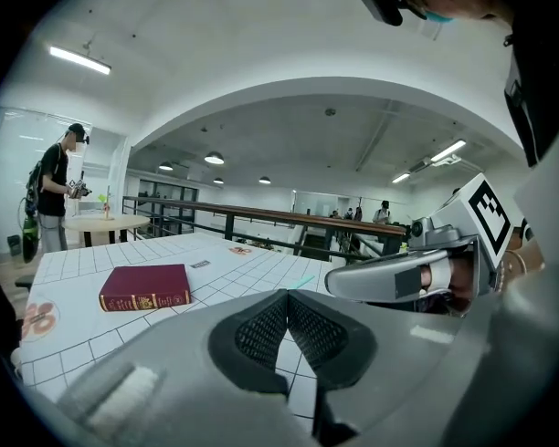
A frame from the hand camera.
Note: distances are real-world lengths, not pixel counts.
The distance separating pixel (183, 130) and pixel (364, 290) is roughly 5.24 metres.
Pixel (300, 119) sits 2.90 metres from the camera.
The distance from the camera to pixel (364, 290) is 0.09 metres.
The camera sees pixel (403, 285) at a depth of 0.08 metres.
